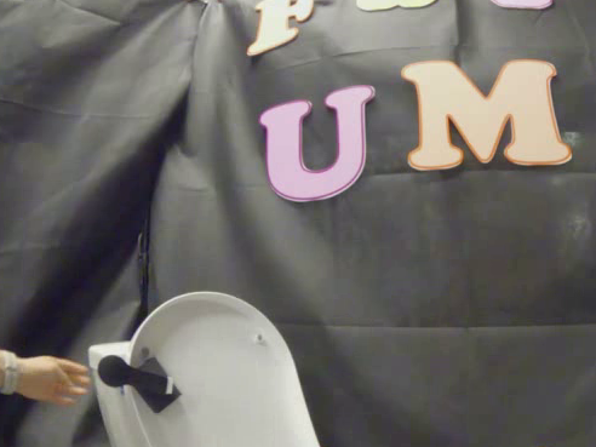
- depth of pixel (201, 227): 40.6 in
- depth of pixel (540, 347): 25.1 in
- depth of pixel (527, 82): 28.6 in
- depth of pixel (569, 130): 26.6 in
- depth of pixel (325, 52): 38.4 in
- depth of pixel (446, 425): 27.0 in
